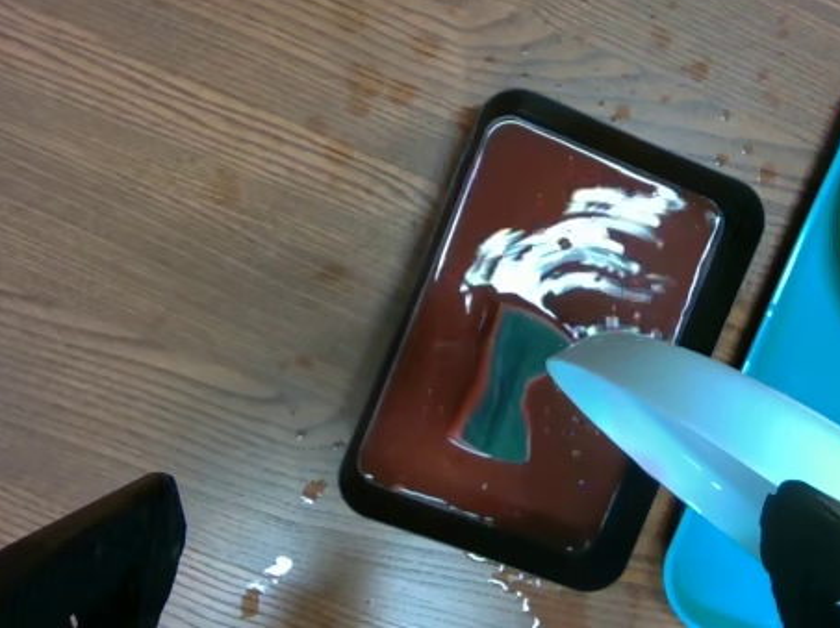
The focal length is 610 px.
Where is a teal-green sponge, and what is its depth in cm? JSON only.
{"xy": [512, 388], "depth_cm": 39.6}
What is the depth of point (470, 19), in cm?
38.3
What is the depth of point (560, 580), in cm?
38.6
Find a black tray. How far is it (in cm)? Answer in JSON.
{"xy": [418, 332], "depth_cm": 38.9}
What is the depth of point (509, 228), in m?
0.39
